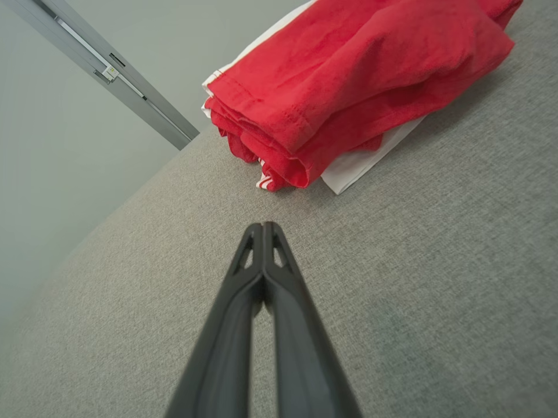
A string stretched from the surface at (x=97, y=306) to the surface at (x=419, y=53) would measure 13 inches.
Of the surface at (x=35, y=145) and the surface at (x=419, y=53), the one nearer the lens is the surface at (x=419, y=53).
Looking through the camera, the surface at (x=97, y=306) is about 11 inches away.
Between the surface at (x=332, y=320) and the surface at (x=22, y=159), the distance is 29 inches.
